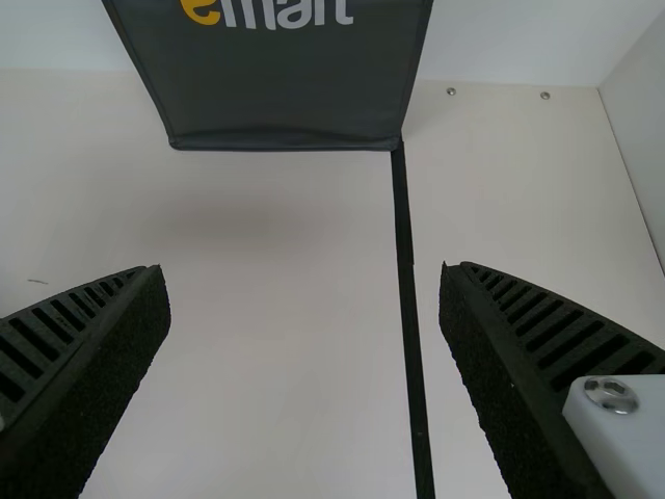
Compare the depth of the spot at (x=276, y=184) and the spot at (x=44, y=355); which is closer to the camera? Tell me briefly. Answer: the spot at (x=44, y=355)
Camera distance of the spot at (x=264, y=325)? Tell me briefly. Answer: Depth: 44 cm.
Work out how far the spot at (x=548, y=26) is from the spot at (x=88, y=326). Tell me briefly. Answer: Roughly 63 cm in a straight line.
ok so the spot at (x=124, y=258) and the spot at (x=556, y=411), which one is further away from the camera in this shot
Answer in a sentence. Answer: The spot at (x=124, y=258) sits farther back.
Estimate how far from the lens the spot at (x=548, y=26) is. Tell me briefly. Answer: Depth: 52 cm.
